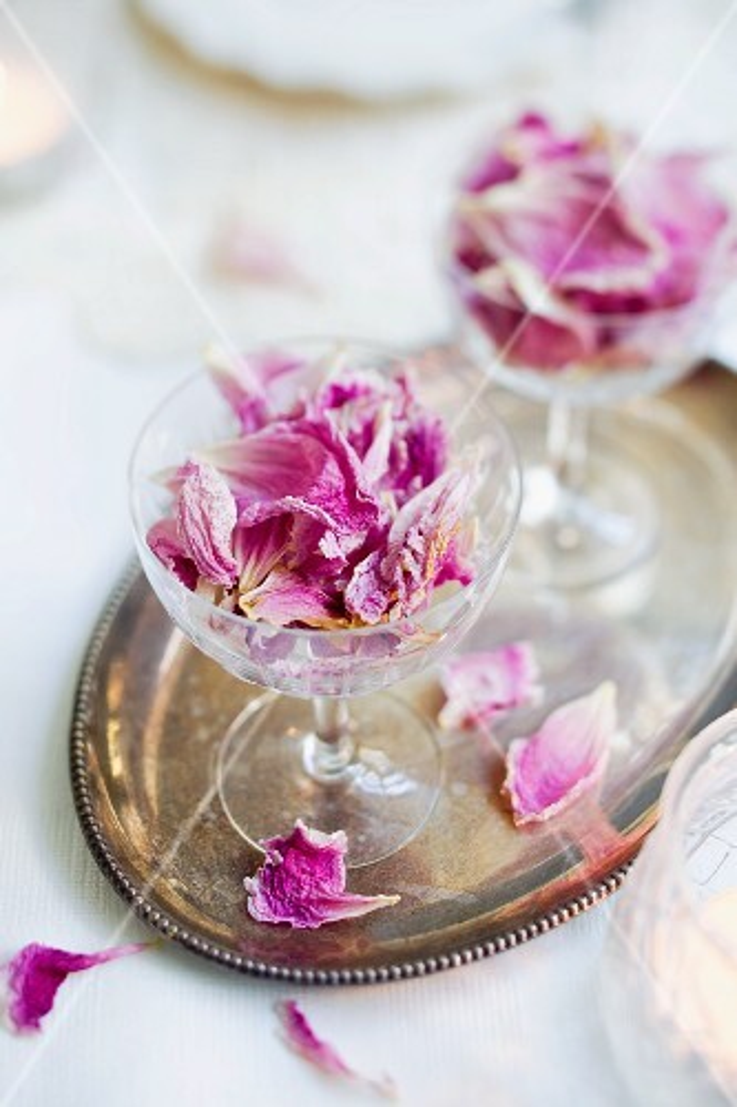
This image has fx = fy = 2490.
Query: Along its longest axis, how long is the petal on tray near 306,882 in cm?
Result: 3.7
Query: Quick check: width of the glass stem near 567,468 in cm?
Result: 1.1
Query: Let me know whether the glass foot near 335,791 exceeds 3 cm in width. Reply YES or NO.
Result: YES.
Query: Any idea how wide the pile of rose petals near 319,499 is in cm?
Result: 7.1
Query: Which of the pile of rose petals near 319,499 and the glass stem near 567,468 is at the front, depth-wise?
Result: pile of rose petals
